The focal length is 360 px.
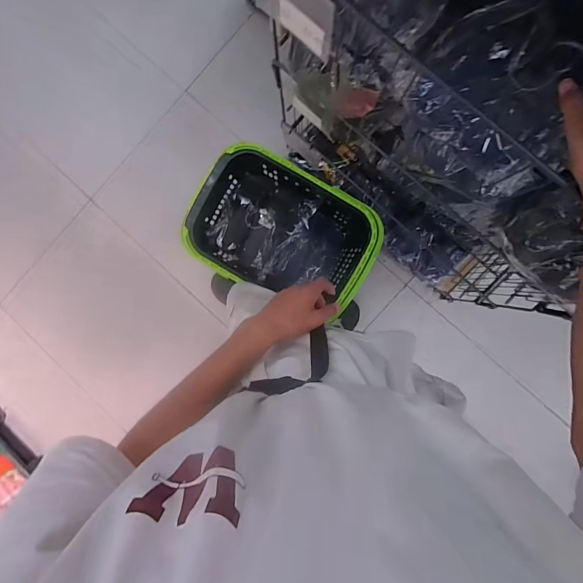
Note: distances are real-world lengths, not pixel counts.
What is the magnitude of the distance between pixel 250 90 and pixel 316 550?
5.257ft

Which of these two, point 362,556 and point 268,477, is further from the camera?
point 268,477

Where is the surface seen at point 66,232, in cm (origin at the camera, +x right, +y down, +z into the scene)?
(-103.0, -27.3, 159.6)

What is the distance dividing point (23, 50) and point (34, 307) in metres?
1.205

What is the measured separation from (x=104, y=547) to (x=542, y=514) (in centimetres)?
30.1

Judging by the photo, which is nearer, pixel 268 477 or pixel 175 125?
pixel 268 477

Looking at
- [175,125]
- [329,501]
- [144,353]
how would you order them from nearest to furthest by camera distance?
[329,501] → [175,125] → [144,353]

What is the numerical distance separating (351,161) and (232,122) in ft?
2.101

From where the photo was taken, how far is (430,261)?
1.174 metres

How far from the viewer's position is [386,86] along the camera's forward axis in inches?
20.40

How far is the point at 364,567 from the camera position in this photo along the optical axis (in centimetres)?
19.6

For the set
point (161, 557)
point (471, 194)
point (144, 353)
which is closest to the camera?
point (161, 557)

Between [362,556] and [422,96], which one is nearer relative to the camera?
[362,556]

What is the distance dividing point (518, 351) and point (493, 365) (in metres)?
0.125

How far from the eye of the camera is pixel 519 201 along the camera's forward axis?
63.6 cm

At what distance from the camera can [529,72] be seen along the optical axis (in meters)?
0.454

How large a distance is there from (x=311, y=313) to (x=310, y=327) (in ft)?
0.066

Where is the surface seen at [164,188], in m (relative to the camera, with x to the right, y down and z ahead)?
(-0.580, -0.471, 1.593)

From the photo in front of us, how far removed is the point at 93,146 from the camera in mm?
1663

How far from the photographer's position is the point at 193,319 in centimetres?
175.4

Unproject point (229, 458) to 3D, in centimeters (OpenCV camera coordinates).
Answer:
(-4.4, 11.6, 26.0)

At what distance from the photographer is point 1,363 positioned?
60.97 inches

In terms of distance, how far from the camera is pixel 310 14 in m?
0.492
